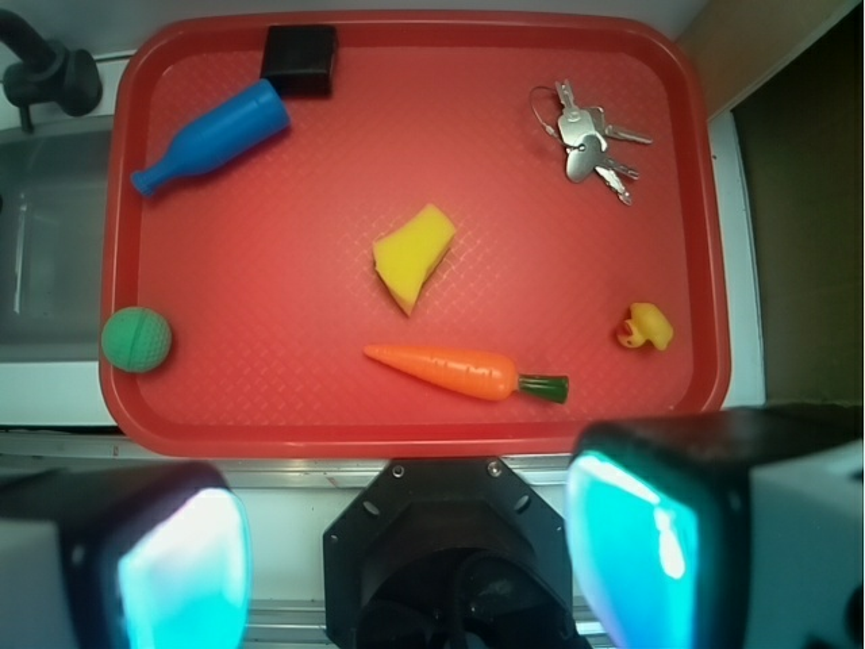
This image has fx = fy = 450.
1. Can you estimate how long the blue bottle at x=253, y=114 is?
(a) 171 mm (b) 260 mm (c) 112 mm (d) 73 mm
c
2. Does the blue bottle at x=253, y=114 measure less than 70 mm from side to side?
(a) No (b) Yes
b
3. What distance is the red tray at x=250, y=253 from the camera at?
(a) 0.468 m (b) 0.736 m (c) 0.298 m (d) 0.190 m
c
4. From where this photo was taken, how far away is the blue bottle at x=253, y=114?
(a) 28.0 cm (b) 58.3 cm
a
